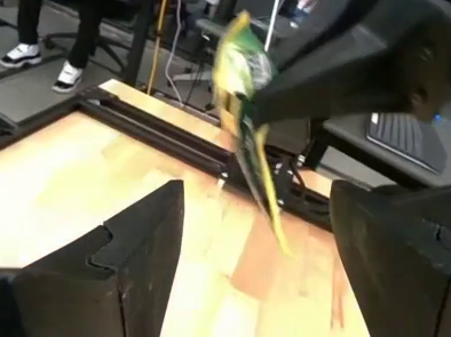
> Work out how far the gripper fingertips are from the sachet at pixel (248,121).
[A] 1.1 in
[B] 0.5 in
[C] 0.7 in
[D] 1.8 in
[D]
